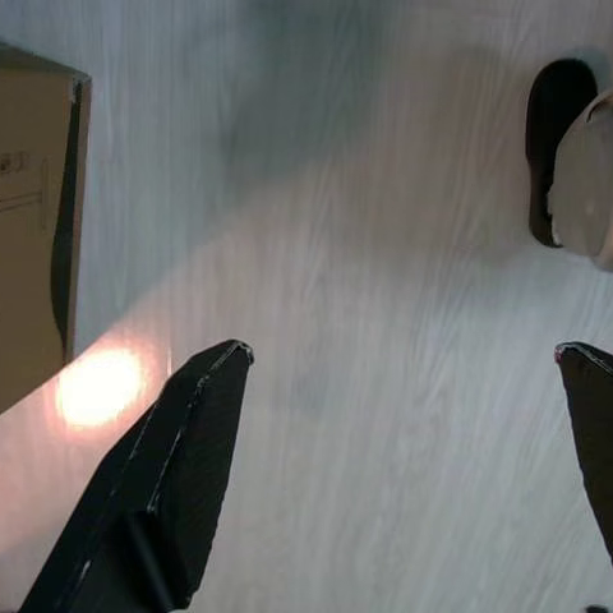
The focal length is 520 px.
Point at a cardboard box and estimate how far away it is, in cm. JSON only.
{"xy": [12, 217], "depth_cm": 52.5}
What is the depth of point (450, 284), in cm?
62.2
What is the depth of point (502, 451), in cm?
71.7
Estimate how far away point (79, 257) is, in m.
0.653
